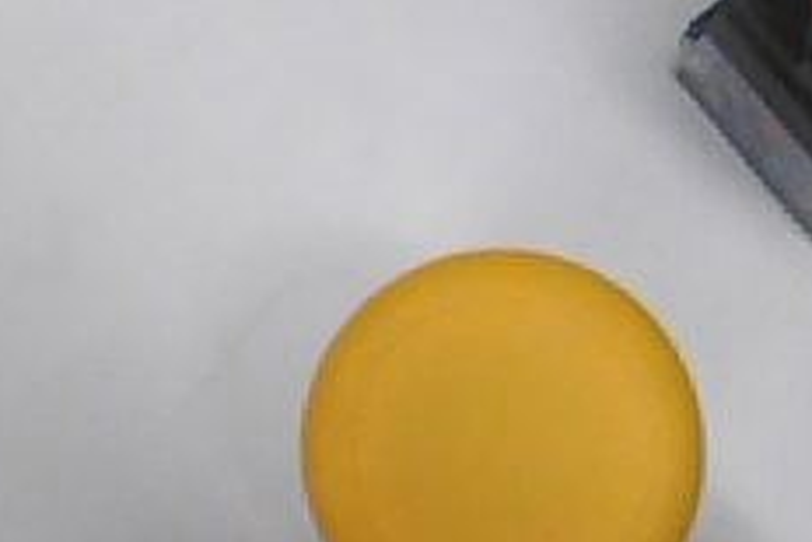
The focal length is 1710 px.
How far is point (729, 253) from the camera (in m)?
0.238
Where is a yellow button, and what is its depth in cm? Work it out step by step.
Position in the image: (502, 431)
Opposite edges: (306, 452), (701, 452)
Apparent size = 701 - 306 = 395 px
Real size ≈ 3.7 cm
Distance from the camera = focal length × real size / apparent size = 1710 × 3.7 / 395 = 16.0 cm
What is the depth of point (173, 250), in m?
0.238
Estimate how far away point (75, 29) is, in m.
0.242
